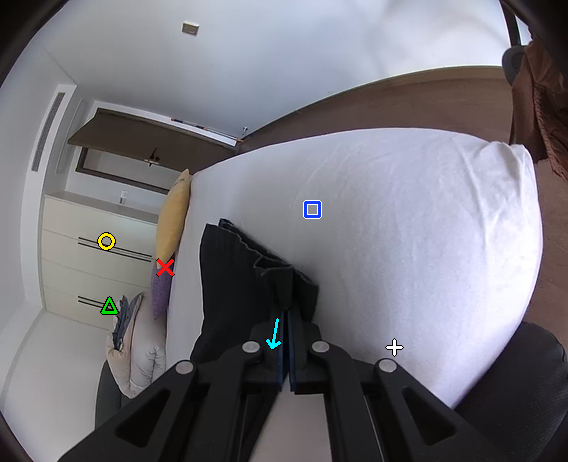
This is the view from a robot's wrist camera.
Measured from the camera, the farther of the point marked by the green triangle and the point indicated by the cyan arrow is the point marked by the green triangle.
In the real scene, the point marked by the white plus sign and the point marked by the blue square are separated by 10.0cm, point to point.
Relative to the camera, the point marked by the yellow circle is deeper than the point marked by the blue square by 186.8cm.
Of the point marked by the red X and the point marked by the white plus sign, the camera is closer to the point marked by the white plus sign.
